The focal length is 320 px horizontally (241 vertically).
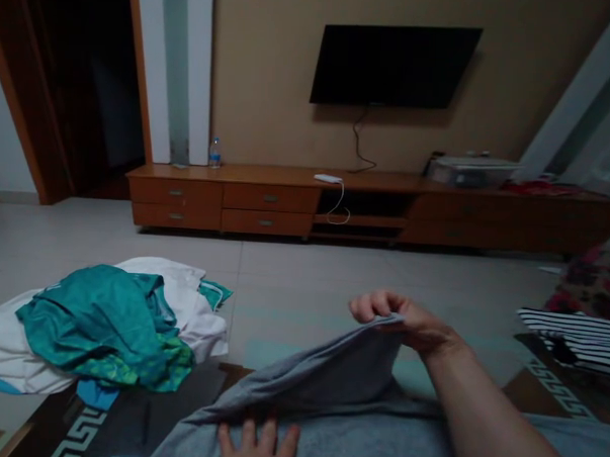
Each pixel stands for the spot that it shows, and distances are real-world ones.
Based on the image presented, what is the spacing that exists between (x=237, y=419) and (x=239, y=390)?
5.6cm

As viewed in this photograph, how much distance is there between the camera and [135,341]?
1.364ft

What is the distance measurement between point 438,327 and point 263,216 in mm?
1440

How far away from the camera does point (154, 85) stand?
1673 mm

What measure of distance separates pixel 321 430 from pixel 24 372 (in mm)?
424

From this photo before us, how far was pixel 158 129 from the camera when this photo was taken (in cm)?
182.1

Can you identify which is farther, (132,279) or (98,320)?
(132,279)

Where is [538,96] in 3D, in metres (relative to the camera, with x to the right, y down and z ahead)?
(1.129, -0.880, 2.031)

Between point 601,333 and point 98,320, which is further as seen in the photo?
point 601,333

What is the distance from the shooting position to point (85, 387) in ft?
1.189

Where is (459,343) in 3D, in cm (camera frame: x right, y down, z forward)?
(17.4, 18.0, 41.4)

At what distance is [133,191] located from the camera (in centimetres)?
161.7

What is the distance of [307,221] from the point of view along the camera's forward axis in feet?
5.998

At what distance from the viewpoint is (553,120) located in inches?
82.81

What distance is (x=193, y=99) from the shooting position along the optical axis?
5.732 ft

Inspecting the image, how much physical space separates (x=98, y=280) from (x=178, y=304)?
152 mm

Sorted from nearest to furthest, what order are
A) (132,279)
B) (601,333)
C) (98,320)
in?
(98,320) → (132,279) → (601,333)

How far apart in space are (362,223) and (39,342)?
1681 mm

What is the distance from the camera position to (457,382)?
374 millimetres

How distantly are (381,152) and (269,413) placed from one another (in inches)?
79.86

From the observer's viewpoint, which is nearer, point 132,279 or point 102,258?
point 132,279

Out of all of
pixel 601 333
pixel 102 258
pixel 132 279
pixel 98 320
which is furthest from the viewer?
pixel 102 258

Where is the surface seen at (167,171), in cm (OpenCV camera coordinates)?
(-89.0, -49.9, 195.5)
